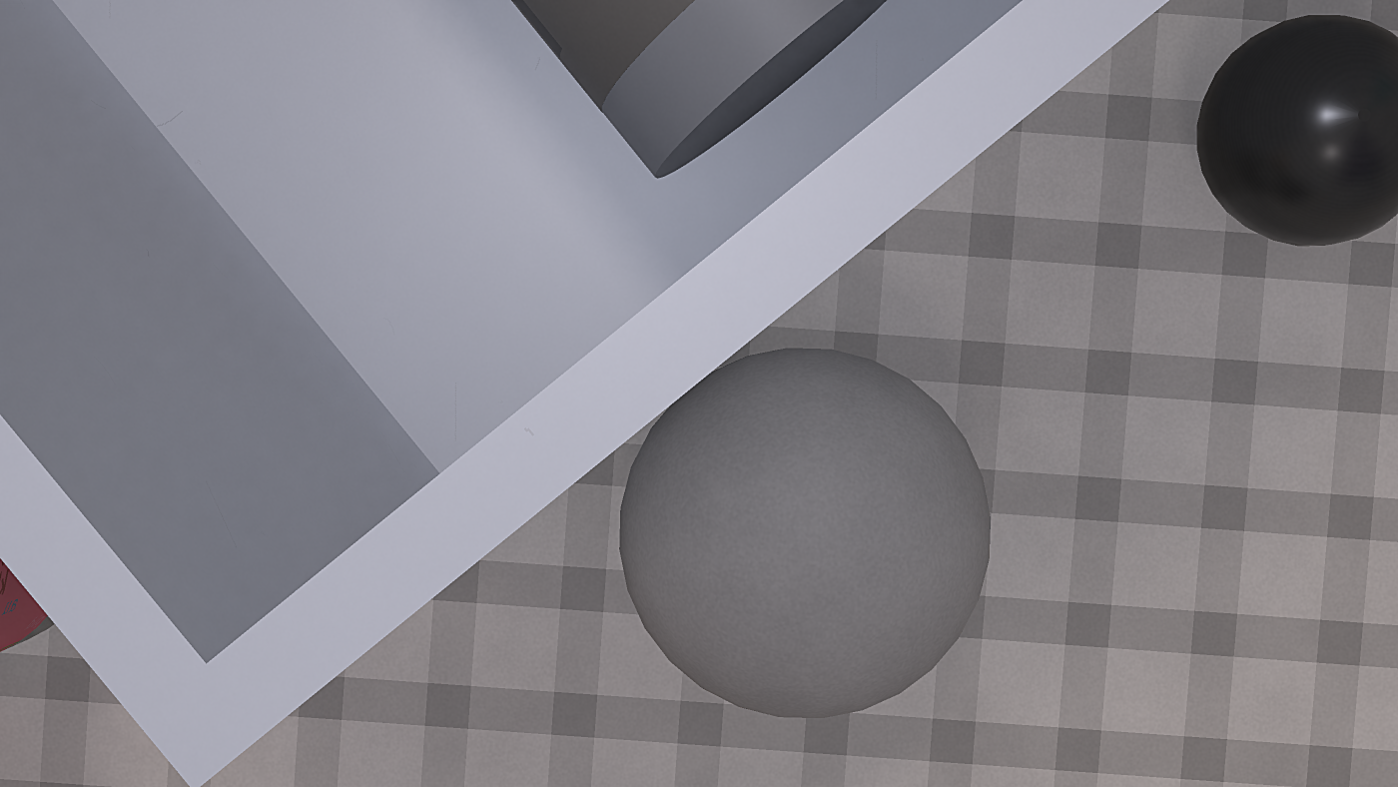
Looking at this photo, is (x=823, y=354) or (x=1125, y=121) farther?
(x=1125, y=121)

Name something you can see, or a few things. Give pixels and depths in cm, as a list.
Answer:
- ball [805,532]: 25.6 cm

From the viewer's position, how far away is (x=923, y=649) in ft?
0.880

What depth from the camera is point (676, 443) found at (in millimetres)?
271

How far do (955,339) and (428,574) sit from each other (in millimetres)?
189

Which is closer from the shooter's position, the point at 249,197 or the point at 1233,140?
the point at 1233,140

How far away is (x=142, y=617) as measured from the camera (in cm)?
15.2

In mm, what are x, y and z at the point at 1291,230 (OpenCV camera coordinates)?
(109, -30, 293)

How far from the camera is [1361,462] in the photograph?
0.323 m

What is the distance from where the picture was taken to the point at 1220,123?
0.958 ft

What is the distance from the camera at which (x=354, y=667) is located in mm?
323

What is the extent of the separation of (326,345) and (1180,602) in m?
0.178

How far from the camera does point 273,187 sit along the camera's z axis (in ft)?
1.039

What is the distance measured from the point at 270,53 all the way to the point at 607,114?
7.9 cm

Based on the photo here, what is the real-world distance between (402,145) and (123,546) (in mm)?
175

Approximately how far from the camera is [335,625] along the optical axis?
152 mm

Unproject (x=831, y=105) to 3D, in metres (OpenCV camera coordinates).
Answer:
(0.026, -0.057, 0.317)
